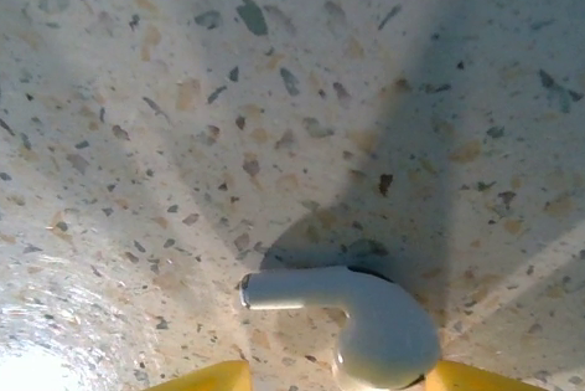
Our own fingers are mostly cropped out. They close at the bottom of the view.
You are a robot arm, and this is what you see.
[request] Is the earbud less than 4.8 cm from where the fingers end?
[reply] yep
